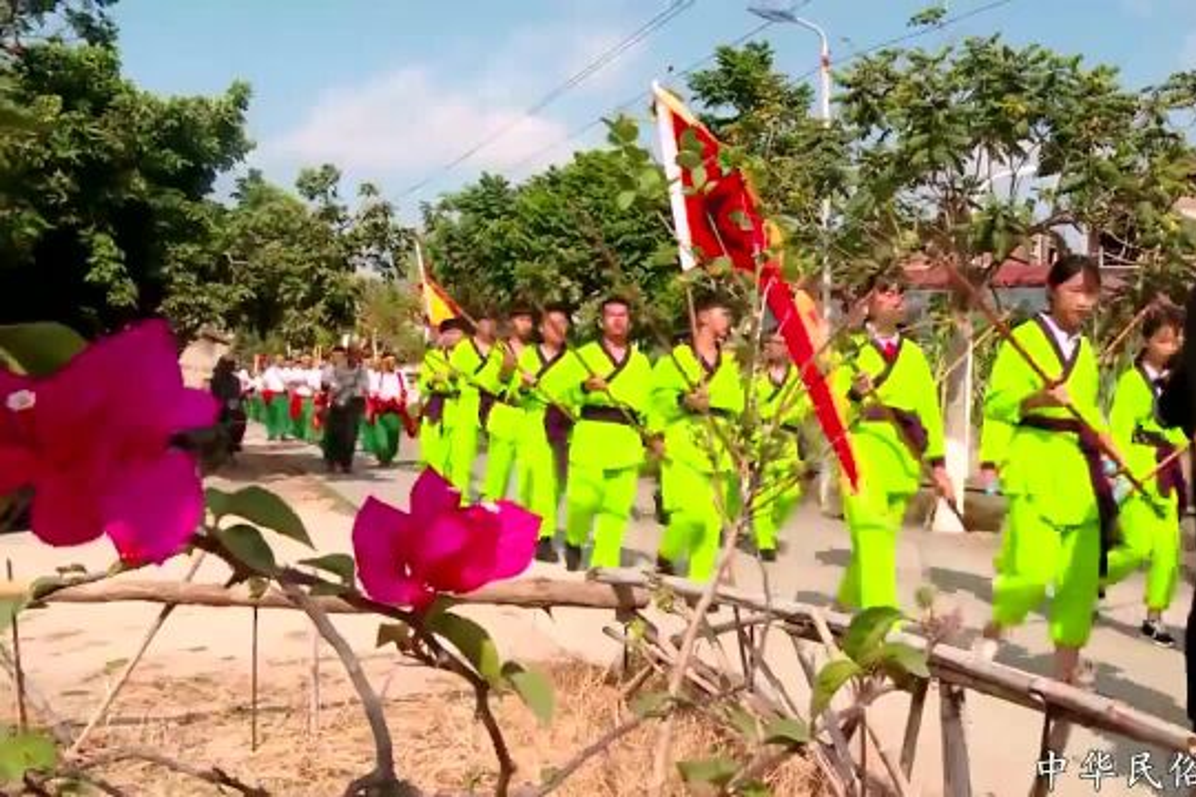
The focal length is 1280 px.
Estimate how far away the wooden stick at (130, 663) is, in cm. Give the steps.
Opposite edges: (203, 551), (75, 752)
Real size: about 41.1 cm
Size in pixels = sqrt((203 - 75)^2 + (752 - 551)^2) = 238 px
Distance = focal length * real size / size in pixels = 1280 * 41.1 / 238 = 221.0 cm
